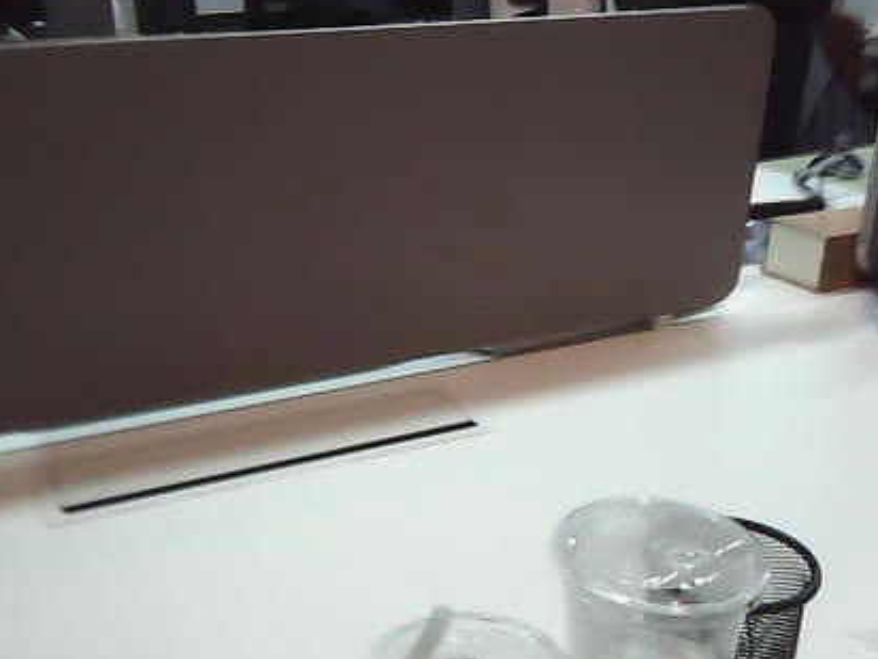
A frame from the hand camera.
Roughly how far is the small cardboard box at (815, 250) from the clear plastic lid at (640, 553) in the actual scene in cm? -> 92.8
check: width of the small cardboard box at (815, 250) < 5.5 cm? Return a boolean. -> False
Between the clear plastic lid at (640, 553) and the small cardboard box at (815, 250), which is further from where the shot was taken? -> small cardboard box
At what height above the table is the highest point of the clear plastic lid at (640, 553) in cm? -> 15.1
